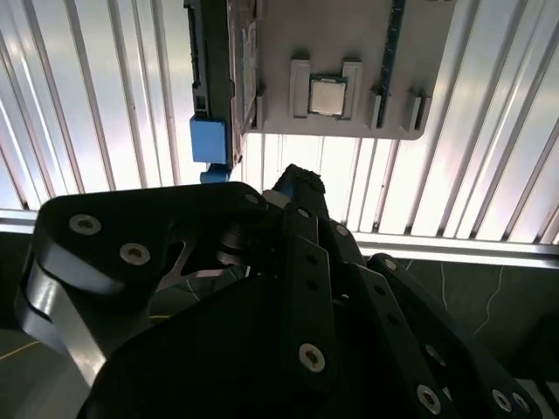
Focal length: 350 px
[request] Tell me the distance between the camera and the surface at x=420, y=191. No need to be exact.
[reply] Approx. 40 cm.
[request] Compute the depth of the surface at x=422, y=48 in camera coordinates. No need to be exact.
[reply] Approx. 31 cm.
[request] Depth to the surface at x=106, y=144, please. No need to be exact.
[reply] Approx. 38 cm.
